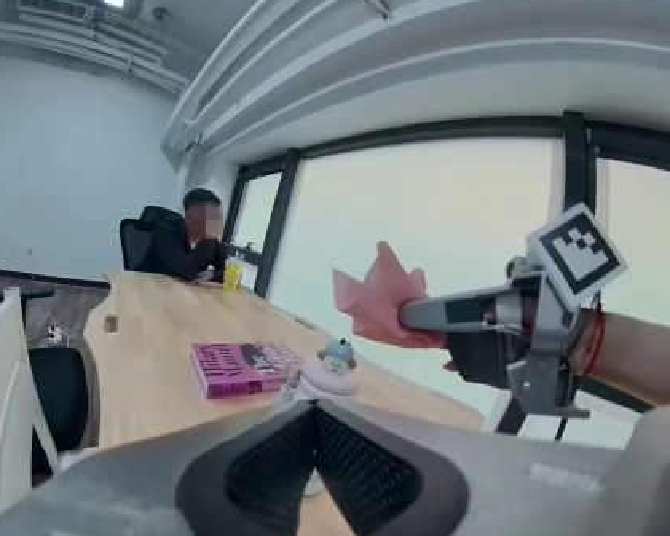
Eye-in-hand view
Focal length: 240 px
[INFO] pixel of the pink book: x=243, y=367
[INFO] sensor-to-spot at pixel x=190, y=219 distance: 1.10 m
